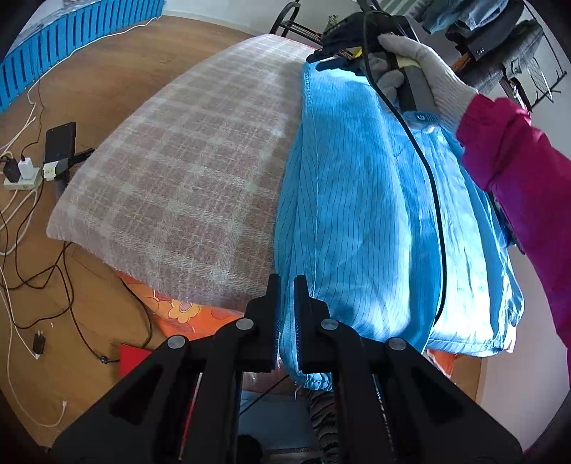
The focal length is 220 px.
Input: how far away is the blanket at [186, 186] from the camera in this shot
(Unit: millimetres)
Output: About 167 millimetres.
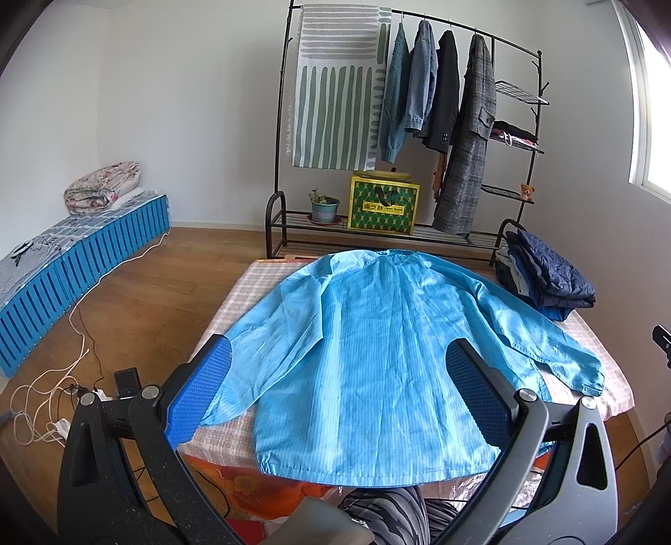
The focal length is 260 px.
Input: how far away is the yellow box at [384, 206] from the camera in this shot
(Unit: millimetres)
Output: About 1224 millimetres.
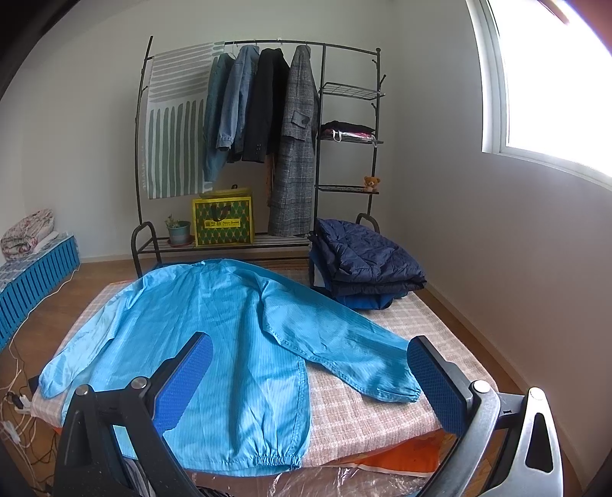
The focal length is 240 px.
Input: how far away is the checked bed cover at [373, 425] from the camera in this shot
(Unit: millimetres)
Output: About 332 millimetres.
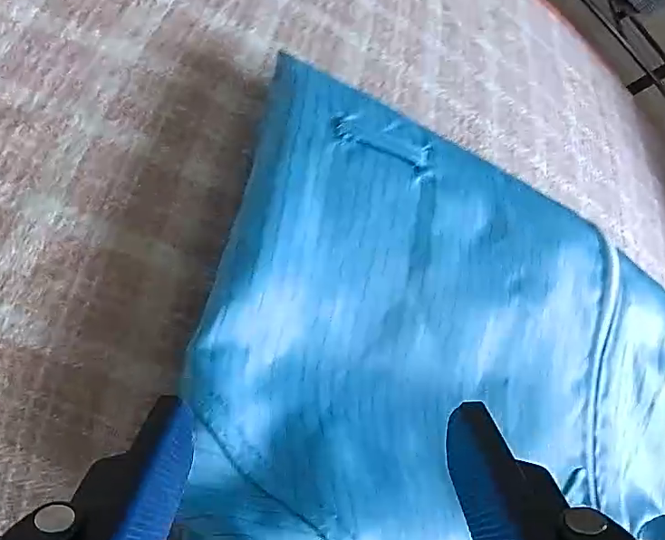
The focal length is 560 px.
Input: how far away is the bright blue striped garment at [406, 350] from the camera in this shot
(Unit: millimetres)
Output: About 195 millimetres.
